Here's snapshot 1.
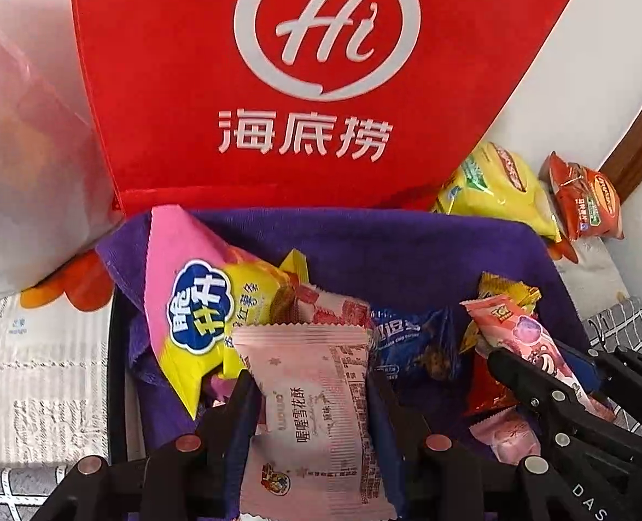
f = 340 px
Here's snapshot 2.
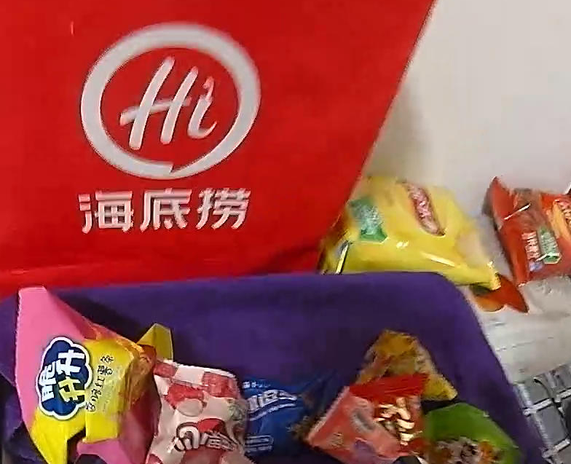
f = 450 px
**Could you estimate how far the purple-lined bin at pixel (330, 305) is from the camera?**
315 mm

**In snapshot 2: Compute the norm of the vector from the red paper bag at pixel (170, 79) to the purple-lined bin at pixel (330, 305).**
192 mm

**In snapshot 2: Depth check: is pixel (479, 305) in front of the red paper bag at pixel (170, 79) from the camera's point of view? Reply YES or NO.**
NO

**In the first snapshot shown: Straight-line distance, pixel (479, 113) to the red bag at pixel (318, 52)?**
102 mm

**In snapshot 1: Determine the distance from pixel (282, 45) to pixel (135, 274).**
136 mm

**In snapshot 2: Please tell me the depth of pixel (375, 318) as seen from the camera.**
327 mm

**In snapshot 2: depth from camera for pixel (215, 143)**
224 mm

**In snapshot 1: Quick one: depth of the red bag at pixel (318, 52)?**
133 mm

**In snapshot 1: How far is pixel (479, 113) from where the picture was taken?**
171 mm

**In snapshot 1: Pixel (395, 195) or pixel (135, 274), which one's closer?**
pixel (135, 274)

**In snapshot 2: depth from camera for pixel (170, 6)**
168 mm

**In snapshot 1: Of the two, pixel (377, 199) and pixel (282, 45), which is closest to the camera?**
pixel (282, 45)

